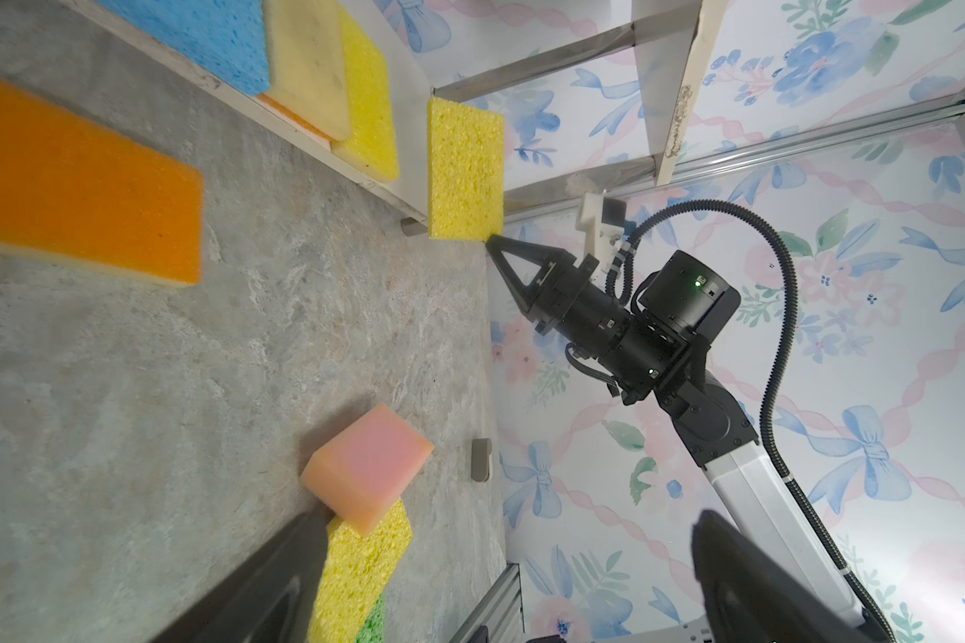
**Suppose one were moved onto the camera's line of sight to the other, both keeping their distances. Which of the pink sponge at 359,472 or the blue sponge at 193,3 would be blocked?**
the pink sponge

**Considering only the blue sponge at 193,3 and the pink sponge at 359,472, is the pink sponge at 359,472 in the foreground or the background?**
the background

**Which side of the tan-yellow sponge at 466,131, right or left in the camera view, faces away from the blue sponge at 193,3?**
right

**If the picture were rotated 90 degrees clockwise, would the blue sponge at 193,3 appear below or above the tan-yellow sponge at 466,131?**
above

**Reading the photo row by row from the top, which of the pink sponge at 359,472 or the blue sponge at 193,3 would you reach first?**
the blue sponge

